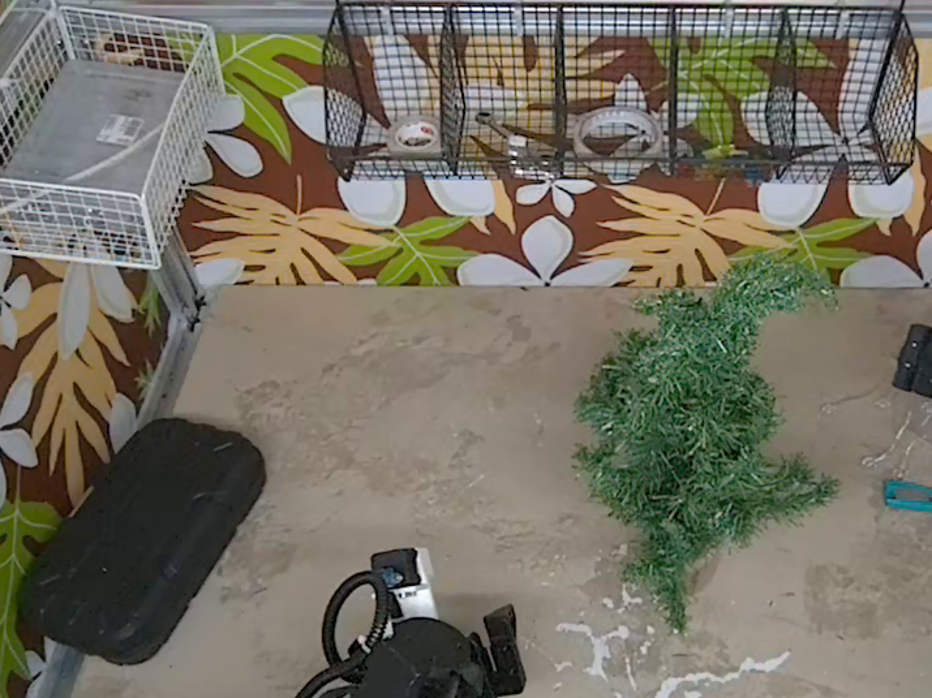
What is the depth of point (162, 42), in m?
0.942
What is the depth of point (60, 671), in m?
0.965
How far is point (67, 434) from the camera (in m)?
1.005
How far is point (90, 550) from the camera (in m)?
0.929
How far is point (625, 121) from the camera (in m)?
1.010
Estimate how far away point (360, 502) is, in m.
1.051
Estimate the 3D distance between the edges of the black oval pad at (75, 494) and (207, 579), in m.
0.165
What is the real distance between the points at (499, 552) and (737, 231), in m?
0.506
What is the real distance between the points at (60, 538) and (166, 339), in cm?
36.9
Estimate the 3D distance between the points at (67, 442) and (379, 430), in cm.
32.3
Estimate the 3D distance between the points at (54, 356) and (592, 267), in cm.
62.8
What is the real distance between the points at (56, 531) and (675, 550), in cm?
62.4
